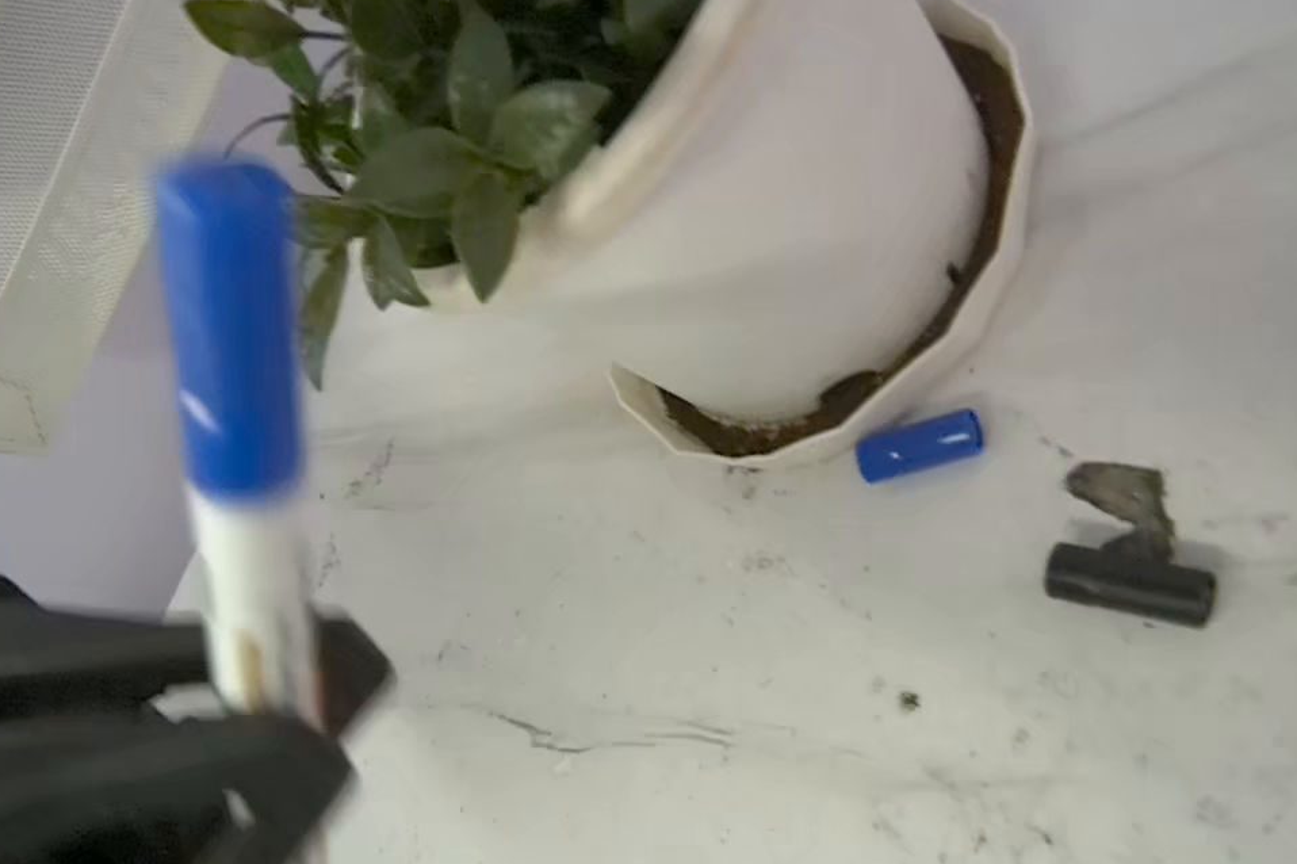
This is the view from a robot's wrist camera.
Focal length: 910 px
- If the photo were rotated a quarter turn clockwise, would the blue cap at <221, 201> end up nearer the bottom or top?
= top
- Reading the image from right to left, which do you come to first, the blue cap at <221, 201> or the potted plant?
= the potted plant
